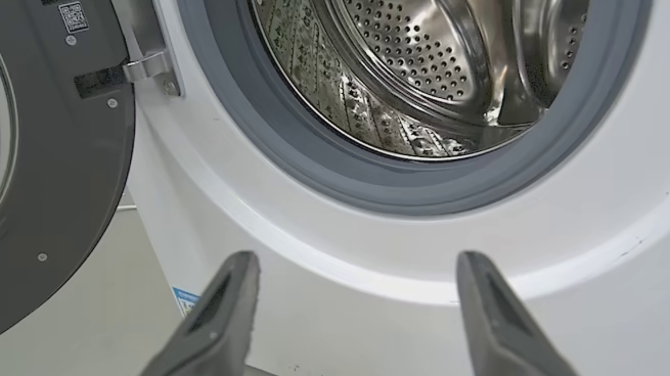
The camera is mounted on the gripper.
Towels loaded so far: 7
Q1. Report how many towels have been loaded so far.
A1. 7 towels

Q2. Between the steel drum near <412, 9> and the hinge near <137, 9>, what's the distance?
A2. 40.7 centimeters

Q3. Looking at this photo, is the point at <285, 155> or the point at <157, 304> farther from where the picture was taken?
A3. the point at <157, 304>

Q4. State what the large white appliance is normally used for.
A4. It is used for washing clothes.

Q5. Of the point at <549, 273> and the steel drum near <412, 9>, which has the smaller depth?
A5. the point at <549, 273>

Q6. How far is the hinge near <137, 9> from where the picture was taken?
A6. 44.1 centimeters

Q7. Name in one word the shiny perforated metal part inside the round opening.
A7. Drum

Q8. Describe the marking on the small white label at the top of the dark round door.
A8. A black-and-white QR code

